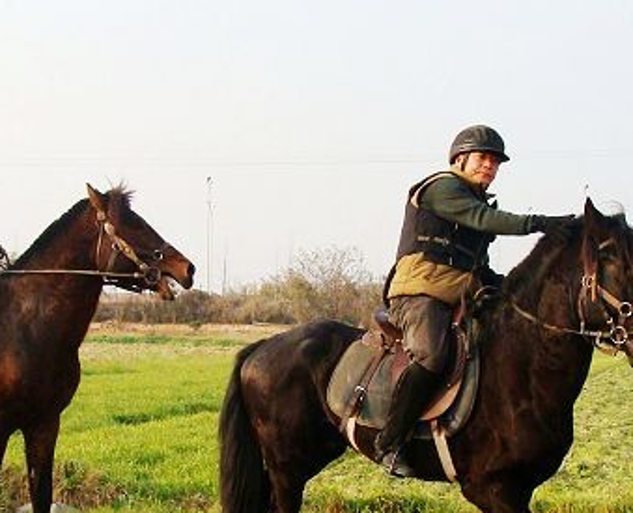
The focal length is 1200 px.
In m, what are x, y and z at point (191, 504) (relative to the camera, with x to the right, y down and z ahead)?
(-1.17, 2.33, 11.15)

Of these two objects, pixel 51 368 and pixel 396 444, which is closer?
pixel 396 444

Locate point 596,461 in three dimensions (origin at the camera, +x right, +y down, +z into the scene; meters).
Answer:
(3.25, 2.39, 14.08)

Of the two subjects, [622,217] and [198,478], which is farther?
[198,478]

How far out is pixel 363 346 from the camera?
269 inches

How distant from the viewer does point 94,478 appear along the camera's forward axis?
12.1m

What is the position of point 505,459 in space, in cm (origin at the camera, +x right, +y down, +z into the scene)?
(97, 105, 624)

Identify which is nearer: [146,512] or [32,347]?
[32,347]

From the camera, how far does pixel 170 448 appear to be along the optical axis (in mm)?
14359

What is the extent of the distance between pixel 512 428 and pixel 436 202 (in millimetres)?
1245

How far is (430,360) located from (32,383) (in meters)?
3.09

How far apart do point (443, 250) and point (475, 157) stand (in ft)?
1.73

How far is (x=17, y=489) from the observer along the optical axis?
1163 cm

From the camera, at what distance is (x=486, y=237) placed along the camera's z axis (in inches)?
265

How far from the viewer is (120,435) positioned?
15.9 meters

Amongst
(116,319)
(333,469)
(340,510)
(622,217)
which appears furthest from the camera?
(116,319)

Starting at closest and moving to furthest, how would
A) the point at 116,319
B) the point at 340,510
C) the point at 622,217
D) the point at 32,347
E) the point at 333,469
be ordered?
the point at 622,217 → the point at 32,347 → the point at 340,510 → the point at 333,469 → the point at 116,319

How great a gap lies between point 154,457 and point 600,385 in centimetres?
1580

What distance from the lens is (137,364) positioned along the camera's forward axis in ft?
101

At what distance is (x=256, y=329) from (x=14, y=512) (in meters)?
38.2

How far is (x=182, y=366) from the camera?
29.8 meters

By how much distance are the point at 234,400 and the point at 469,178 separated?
1980mm

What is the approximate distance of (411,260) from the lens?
259 inches
